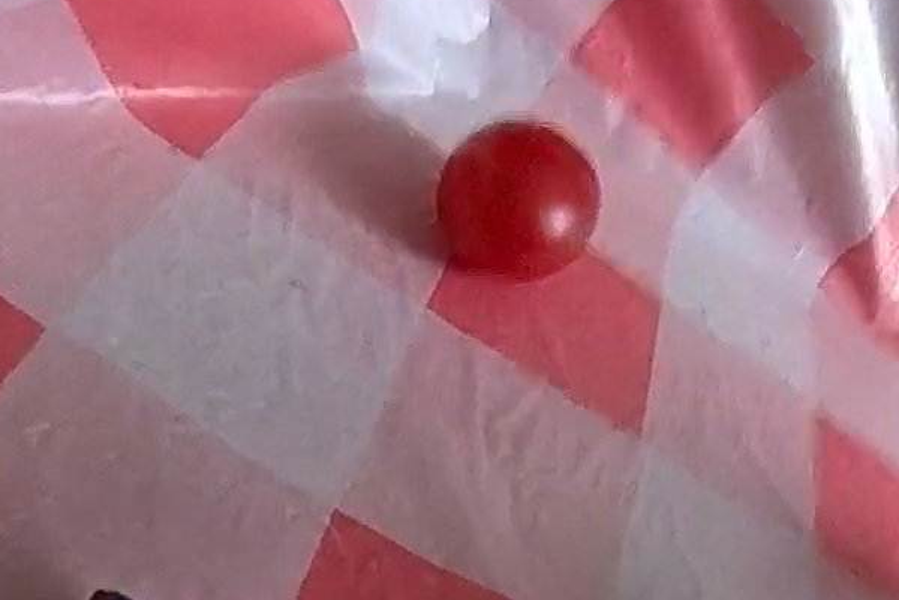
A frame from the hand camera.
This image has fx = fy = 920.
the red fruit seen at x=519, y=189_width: 4 cm
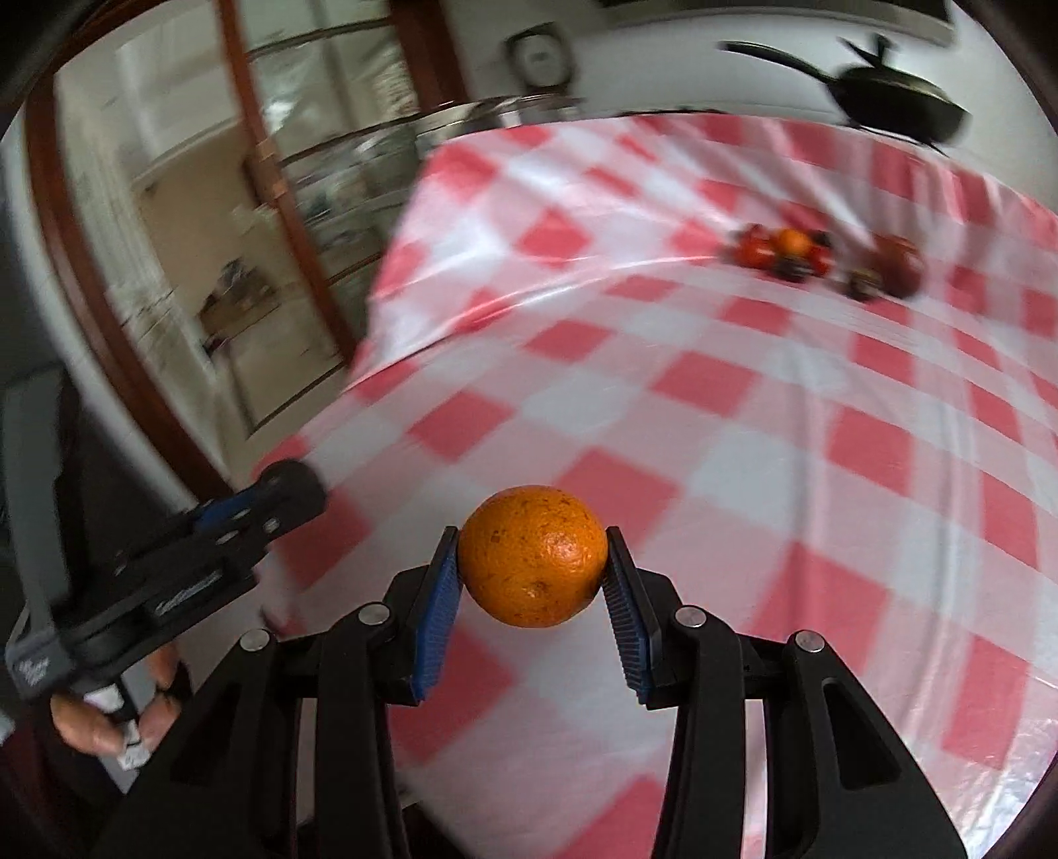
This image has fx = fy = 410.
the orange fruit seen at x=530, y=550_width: 4 cm
